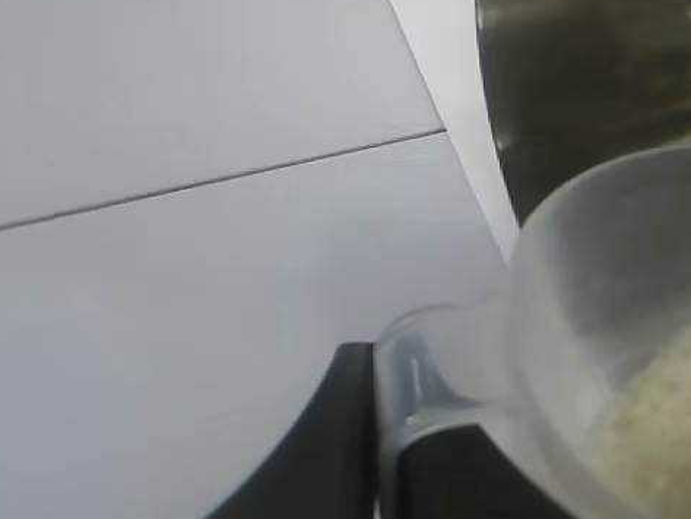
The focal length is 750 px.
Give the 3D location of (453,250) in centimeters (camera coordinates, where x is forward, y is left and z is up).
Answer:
(43.3, -6.2, 0.5)

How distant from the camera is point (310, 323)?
0.399 metres

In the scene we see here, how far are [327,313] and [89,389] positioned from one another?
0.394ft

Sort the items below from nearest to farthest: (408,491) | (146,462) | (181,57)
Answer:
(408,491) < (146,462) < (181,57)

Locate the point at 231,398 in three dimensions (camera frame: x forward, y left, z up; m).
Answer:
(0.376, 0.055, -0.067)

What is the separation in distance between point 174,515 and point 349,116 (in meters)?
0.239

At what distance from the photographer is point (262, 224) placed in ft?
1.358

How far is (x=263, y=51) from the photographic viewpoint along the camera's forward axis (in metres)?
0.465

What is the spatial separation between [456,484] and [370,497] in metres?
0.018

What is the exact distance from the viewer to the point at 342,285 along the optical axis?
1.347ft

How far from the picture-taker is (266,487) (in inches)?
3.18

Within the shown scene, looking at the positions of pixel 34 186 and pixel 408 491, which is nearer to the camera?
pixel 408 491

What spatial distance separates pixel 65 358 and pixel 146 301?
45mm

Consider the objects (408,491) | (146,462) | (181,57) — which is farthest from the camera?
(181,57)

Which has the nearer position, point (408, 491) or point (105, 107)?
point (408, 491)

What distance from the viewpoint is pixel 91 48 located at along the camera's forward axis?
44.7 centimetres

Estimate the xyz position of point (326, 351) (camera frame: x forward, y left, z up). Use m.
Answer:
(0.394, 0.010, -0.047)

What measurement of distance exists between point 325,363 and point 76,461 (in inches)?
4.80

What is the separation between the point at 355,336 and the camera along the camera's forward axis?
15.80 inches

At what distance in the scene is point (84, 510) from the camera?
1.145 feet

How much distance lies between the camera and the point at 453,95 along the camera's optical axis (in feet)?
1.450

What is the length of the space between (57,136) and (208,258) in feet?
0.356
